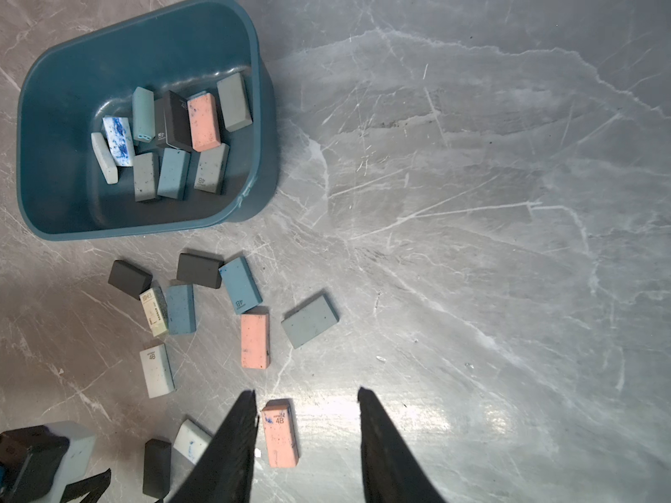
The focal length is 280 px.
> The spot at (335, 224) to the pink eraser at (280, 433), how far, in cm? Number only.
17.4
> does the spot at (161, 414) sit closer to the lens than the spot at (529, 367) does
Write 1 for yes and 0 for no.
0
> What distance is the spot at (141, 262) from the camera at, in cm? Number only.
28.0
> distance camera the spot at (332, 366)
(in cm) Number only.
24.5
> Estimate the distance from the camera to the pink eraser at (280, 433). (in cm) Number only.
24.1
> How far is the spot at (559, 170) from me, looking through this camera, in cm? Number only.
21.9
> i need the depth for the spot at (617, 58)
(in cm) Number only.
21.5
